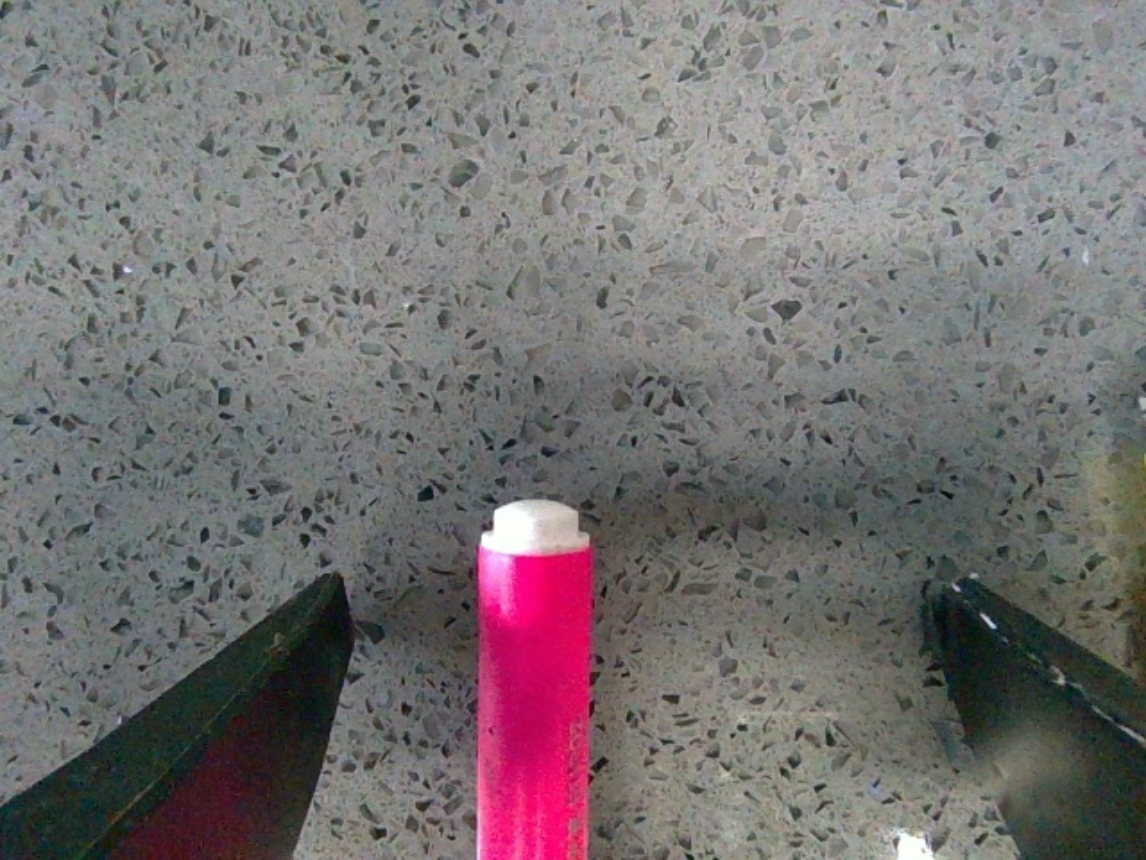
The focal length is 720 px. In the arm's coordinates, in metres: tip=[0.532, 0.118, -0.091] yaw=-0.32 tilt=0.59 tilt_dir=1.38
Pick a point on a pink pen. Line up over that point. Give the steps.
Pink pen: pixel (534, 559)
Where the gripper would land: (629, 595)
Error right in the image ≈ -0.013 m
Error up in the image ≈ 0.006 m
Image right, in the arm's axes = (cos(yaw), sin(yaw)) = (cos(-0.32), sin(-0.32)) = (0.949, -0.315)
Image up, in the arm's axes = (-sin(yaw), cos(yaw)) = (0.315, 0.949)
Move = error right × image right + error up × image up = -0.013 × (0.949, -0.315) + 0.006 × (0.315, 0.949) = (-0.010, 0.010) m
Target = tip + move = (0.532, 0.118) + (-0.010, 0.010) = (0.522, 0.128) m
Distance to move = √((-0.010)² + 0.010²) = 0.014 m
Lined up before moving (within 0.02 m)? 0.014 < 0.02, so yes
